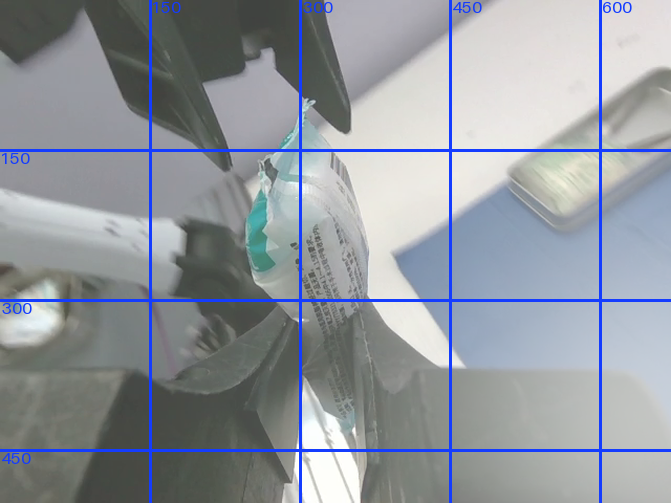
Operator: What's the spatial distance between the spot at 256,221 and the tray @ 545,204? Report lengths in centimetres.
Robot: 38.5cm
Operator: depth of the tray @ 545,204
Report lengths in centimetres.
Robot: 41.0cm
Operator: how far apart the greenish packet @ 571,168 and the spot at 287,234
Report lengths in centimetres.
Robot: 40.2cm
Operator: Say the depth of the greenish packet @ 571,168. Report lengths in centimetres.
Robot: 40.8cm
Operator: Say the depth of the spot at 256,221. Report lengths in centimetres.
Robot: 9.9cm
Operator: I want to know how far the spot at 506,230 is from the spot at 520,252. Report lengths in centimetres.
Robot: 3.2cm
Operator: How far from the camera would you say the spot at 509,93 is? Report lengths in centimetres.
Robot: 55.6cm
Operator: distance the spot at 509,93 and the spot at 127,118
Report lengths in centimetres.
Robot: 55.1cm
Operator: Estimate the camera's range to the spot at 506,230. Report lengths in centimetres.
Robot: 44.6cm
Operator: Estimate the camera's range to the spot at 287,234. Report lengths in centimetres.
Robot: 9.6cm
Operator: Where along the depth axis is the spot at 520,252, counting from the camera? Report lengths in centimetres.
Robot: 42.5cm
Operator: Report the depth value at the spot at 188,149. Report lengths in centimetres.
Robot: 67.8cm
